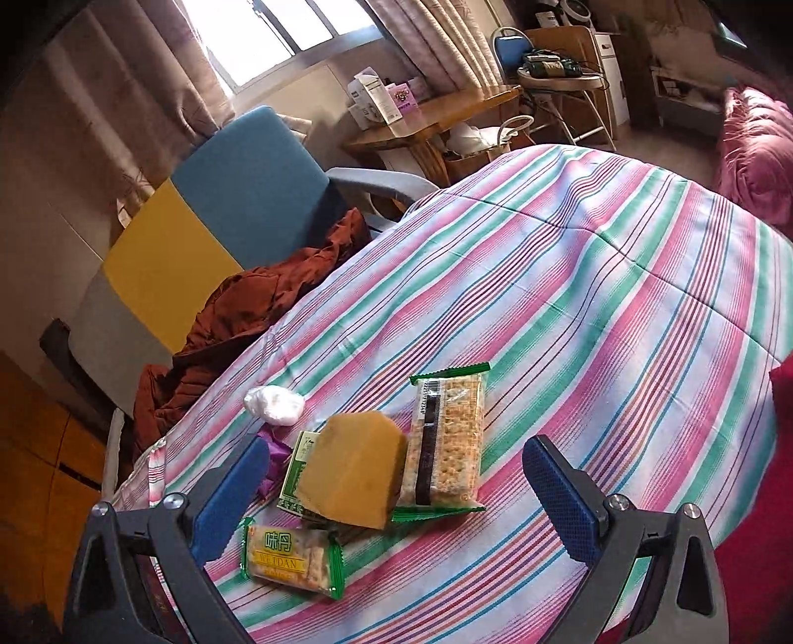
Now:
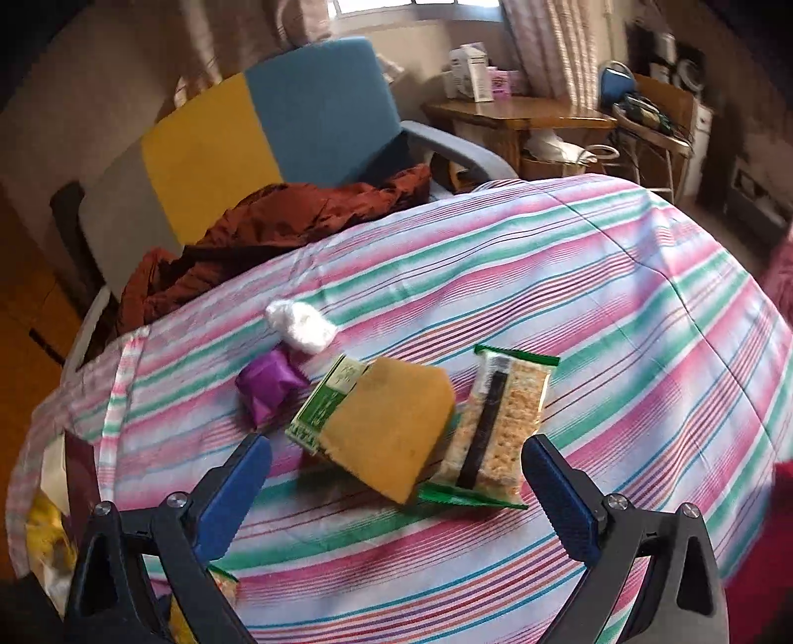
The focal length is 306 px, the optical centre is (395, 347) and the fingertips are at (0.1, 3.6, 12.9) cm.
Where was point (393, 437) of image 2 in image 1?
[351, 480]
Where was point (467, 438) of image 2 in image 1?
[415, 462]
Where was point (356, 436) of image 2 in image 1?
[324, 487]
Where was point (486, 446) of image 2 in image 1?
[432, 464]
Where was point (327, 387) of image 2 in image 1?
[296, 461]
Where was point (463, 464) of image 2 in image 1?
[416, 485]
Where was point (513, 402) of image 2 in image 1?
[449, 418]
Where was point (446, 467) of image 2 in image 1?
[404, 492]
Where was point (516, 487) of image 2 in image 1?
[467, 493]
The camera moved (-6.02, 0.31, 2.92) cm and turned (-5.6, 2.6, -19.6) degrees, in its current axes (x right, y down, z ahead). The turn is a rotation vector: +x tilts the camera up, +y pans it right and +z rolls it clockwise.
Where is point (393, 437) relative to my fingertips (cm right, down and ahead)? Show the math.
Same point in image 1: (351, 480)
Lens distortion: too large to triangulate
Depth by eye ≈ 14.6 cm
Right of the camera = (x - centre x) · depth / focal length = (393 - 395) · 14.6 / 306 = -0.1 cm
Down from the camera = (y - centre y) · depth / focal length = (437 - 347) · 14.6 / 306 = 4.3 cm
From the fingertips = (right, down, depth) - fingertips = (-0.1, 4.3, 14.6) - (0.1, 3.6, 12.9) = (-0.2, 0.7, 1.7) cm
Is that point where the fingertips would close? maybe
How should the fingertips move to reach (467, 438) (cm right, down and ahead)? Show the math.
Same point in image 1: (415, 462)
Lens distortion: small
With the camera's turn undone = (415, 462) rotated by (5.6, -2.6, 19.6) degrees = (367, 427)
Disparity in x = 367 - 467 = -100 px
Pixels from centre = 367 - 395 = -28 px
Depth = (focal length · move right - pixels from centre · move ahead) / disparity = (306 · (-6.02) - (-28) · 2.92) / (-100) = (-1842.12 - (-81.76)) / (-100) = -1760.36 / (-100) = 17.6 cm
Right of the camera ≈ 4.4 cm
Down from the camera ≈ 5.5 cm
From the fingertips = (right, down, depth) - fingertips = (4.4, 5.5, 17.6) - (0.1, 3.6, 12.9) = (4.3, 1.9, 4.7) cm
Is that point where the fingertips would close? no
